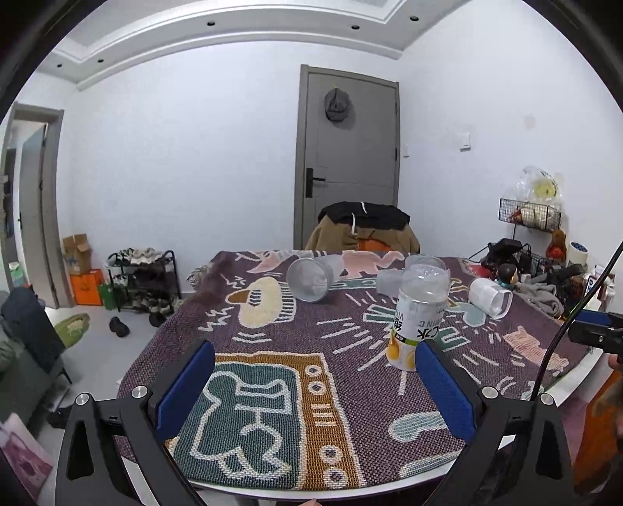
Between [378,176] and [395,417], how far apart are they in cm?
197.6

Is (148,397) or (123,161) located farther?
(123,161)

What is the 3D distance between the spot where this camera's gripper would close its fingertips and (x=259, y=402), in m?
0.15

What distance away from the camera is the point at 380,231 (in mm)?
1264

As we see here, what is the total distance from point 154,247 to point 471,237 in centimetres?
232.5

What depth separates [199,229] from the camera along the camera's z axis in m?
1.77

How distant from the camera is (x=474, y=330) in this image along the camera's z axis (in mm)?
360

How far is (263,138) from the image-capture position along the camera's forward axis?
163.0cm

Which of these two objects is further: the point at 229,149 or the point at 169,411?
the point at 229,149

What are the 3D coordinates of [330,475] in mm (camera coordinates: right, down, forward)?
(14, 170, 144)

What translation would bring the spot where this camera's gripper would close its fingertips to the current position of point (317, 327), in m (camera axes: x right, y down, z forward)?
(0.006, 0.057, 0.248)

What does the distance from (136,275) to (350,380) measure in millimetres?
2008

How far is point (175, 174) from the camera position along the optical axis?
1.58 meters

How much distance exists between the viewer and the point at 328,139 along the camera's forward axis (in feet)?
5.60

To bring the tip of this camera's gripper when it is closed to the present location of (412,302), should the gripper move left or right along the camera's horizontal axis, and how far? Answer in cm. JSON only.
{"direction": "right", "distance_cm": 11.1}

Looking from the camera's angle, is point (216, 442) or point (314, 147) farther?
point (314, 147)

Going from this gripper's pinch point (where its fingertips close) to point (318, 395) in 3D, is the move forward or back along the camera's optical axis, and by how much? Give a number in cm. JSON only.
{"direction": "forward", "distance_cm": 10.9}

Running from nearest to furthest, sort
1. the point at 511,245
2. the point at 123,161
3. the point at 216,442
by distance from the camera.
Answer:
the point at 216,442 → the point at 511,245 → the point at 123,161

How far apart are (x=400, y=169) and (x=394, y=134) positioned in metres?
0.33

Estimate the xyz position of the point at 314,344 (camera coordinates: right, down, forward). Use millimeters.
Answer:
(0, 106, 333)

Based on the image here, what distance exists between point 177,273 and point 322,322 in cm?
187.4

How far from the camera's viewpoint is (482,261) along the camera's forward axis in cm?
71.3

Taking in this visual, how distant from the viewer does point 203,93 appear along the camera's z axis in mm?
1395

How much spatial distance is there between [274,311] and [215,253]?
1622 mm

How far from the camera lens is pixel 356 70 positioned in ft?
4.97

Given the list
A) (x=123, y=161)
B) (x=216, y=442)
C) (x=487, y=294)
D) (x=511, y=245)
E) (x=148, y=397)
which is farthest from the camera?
(x=123, y=161)

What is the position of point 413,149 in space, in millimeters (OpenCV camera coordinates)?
(785, -956, 1603)
